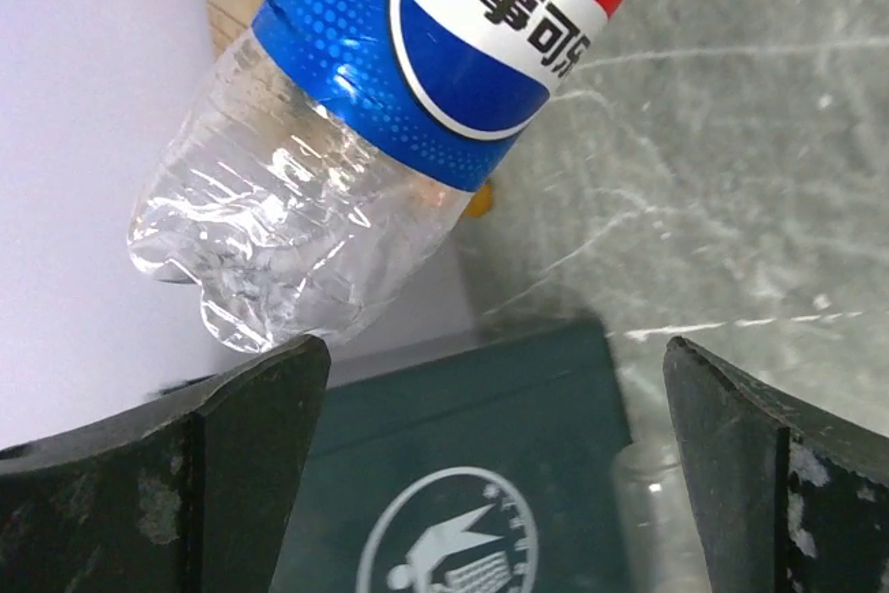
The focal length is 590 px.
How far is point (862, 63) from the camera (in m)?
0.292
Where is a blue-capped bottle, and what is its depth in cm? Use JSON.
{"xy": [408, 53], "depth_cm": 11.3}
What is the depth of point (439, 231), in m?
0.142
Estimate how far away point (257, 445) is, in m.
0.111
